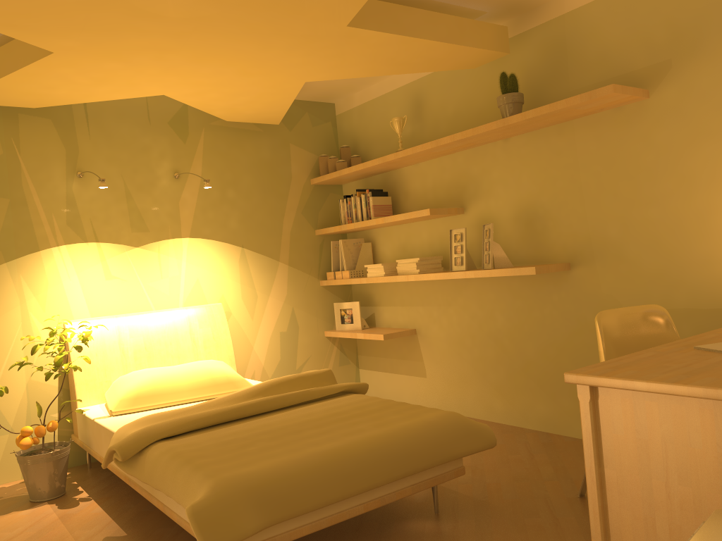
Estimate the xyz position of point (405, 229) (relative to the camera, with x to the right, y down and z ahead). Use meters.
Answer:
(0.32, -0.29, 4.51)

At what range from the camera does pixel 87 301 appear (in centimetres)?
390

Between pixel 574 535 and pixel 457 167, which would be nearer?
pixel 574 535

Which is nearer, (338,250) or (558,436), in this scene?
(558,436)

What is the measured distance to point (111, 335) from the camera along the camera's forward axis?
387 centimetres

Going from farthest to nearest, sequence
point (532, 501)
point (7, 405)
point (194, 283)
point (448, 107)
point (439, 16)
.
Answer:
point (194, 283)
point (448, 107)
point (7, 405)
point (439, 16)
point (532, 501)

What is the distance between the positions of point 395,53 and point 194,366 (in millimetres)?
2120

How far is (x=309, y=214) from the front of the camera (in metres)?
4.89

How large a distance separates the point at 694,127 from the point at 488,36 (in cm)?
115

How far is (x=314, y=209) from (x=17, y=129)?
2098 millimetres

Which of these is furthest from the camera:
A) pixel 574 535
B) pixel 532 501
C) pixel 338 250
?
pixel 338 250

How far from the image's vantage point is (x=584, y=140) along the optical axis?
3.29 metres

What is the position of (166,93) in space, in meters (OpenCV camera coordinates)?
(-1.12, -1.02, 3.59)

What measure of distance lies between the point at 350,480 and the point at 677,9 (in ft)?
8.27

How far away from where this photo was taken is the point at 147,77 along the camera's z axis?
330 cm

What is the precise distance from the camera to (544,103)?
3.47m

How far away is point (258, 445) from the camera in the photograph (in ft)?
7.72

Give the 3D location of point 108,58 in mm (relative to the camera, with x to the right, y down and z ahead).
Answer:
(-1198, -1008, 2964)

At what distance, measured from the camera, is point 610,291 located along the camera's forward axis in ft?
10.6

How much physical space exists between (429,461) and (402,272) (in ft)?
6.45

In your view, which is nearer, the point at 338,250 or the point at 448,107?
the point at 448,107

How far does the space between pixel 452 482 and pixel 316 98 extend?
314cm

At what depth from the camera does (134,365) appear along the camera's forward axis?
153 inches
